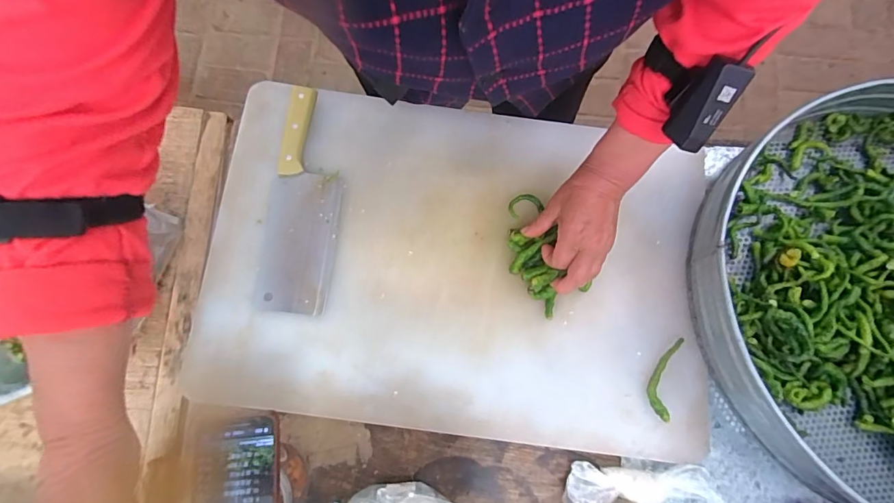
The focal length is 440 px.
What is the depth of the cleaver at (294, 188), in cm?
53.3
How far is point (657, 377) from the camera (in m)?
0.50
